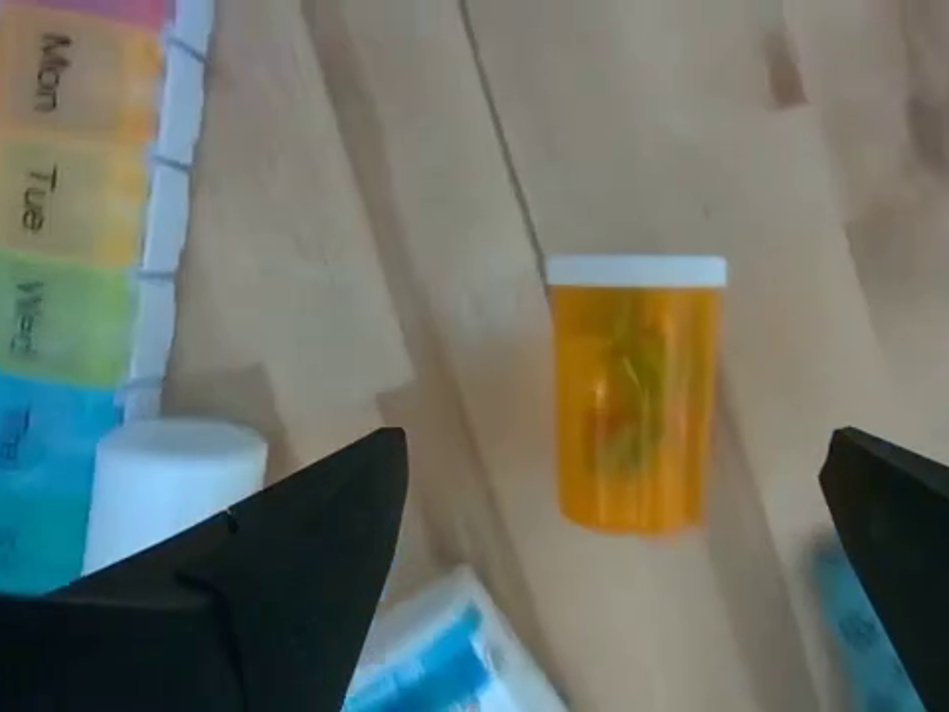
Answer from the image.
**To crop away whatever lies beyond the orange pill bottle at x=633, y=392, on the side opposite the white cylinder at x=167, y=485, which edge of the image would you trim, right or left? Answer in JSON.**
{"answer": "right"}

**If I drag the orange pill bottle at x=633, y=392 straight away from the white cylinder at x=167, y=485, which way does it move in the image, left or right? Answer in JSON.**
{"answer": "right"}

